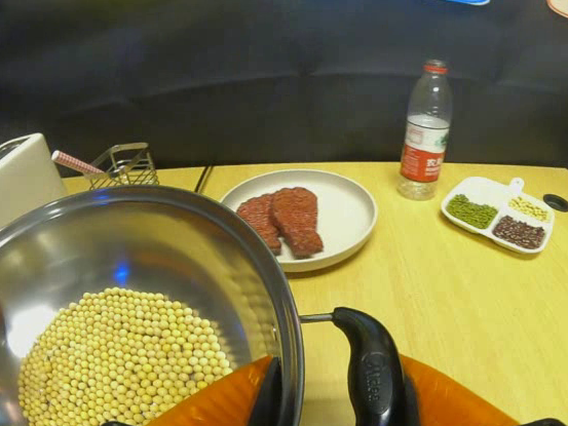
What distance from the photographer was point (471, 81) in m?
0.461

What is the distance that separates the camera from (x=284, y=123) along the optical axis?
550 mm

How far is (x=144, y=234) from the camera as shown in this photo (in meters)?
0.235

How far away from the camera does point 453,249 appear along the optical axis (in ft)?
1.181

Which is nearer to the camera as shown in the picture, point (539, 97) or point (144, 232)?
point (144, 232)

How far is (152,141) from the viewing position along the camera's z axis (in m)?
0.577

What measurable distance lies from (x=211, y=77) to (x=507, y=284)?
554 mm

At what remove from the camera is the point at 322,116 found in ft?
1.763

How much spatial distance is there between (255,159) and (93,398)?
0.509m

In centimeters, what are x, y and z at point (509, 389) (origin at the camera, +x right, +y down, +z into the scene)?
(18.9, 17.3, 19.3)

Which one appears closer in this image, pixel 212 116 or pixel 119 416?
pixel 119 416

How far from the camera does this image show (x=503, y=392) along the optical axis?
0.633 ft

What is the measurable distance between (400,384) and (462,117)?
55.5 cm

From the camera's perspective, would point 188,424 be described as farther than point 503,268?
No

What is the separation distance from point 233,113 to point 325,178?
0.693ft

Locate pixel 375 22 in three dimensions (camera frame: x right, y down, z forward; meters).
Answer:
(0.135, -0.352, 0.432)

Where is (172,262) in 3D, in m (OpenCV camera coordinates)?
(-0.084, 0.041, 0.233)

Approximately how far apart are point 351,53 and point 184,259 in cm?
44.6

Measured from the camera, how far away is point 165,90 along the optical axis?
52.2cm

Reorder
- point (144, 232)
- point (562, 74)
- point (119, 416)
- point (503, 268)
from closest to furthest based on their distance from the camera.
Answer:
point (119, 416)
point (144, 232)
point (503, 268)
point (562, 74)

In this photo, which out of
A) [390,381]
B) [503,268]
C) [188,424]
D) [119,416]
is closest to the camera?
[188,424]

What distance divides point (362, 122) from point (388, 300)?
1.182 ft

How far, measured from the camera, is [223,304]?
0.679 ft
